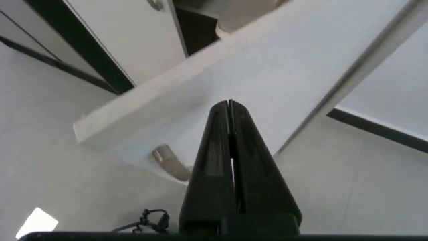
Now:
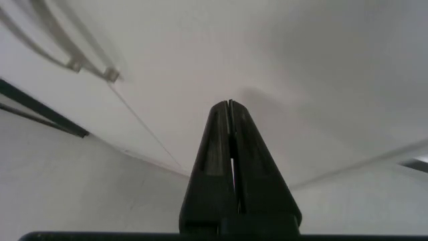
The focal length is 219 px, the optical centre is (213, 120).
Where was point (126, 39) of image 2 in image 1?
out of view
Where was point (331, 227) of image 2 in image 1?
[336, 196]
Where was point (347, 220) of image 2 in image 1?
[352, 193]
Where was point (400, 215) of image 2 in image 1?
[405, 193]
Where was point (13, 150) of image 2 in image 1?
[66, 104]
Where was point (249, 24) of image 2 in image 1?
out of view
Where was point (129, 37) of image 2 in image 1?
out of view
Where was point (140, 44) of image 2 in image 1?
out of view
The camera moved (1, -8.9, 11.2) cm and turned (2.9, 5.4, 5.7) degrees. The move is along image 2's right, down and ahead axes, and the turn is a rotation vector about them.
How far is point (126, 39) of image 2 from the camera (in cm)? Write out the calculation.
In image 1: out of view, so can't triangulate
Depth: about 18.2 cm
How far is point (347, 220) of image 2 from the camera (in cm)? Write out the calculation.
In image 1: (352, 193)
Lens distortion: small
Corrected for the turn = (352, 193) rotated by (-2.9, -5.4, -5.7) degrees = (333, 188)
Disparity in y = 188 - 220 = -32 px
Pixels from centre = 188 - 120 = 68 px
Depth = (focal length * move down - pixels from centre * move ahead) / disparity = (219 * (-8.9) - 68 * 11.2) / (-32) = (-1949.1 - 761.6) / (-32) = -2710.7 / (-32) = 84.7 cm
